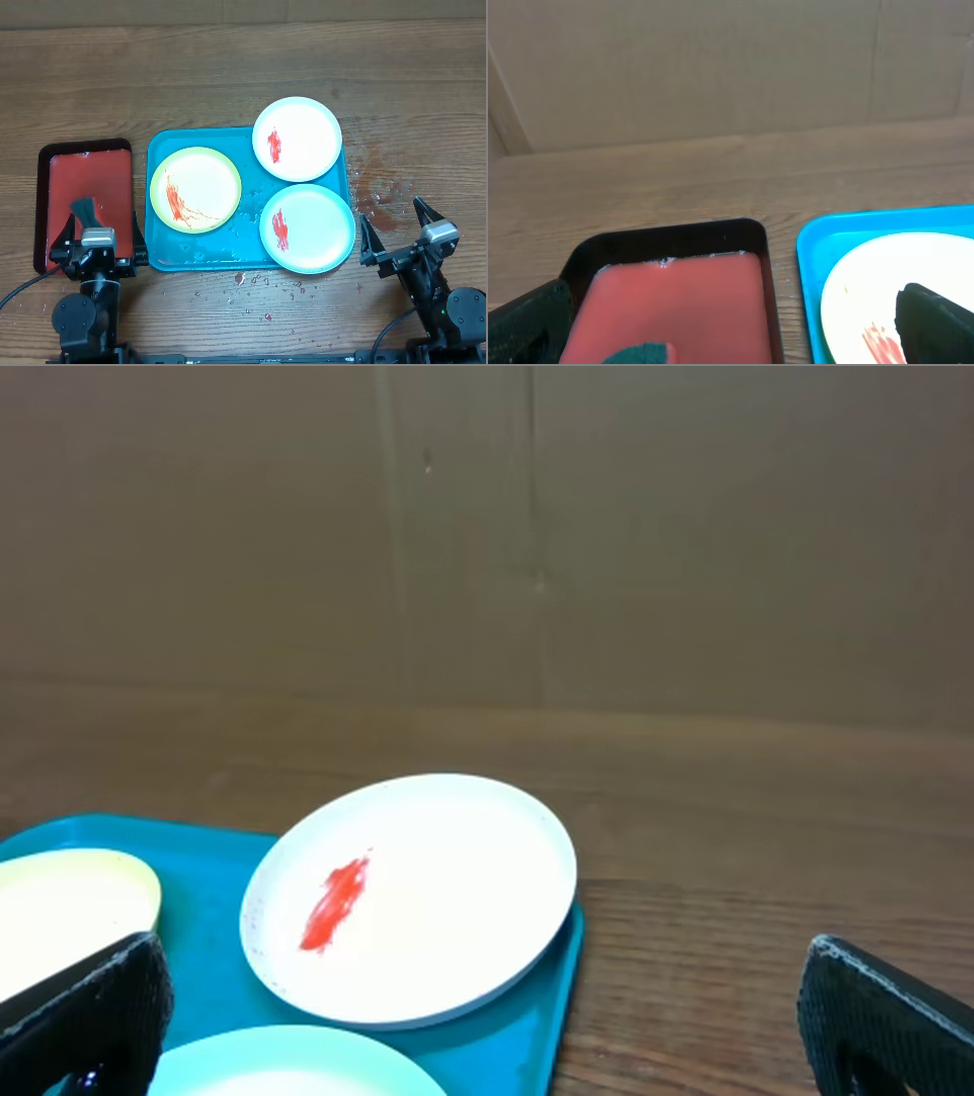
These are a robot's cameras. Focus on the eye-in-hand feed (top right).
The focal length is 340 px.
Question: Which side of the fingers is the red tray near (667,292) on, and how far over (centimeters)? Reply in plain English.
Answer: Seen from the wrist camera, the red tray near (667,292) is offset from the fingertips by 6.3 centimeters left.

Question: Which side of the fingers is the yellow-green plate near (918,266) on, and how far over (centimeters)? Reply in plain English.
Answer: Seen from the wrist camera, the yellow-green plate near (918,266) is offset from the fingertips by 16.3 centimeters right.

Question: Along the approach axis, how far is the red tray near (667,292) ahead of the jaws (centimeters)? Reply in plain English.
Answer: Along the gripper's pointing direction, the red tray near (667,292) lies ahead of the fingertips by 16.3 centimeters.

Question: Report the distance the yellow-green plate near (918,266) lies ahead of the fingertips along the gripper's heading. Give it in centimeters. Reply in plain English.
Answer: In the pointing direction, the distance still to close between the jaws and the yellow-green plate near (918,266) is 16.1 centimeters.

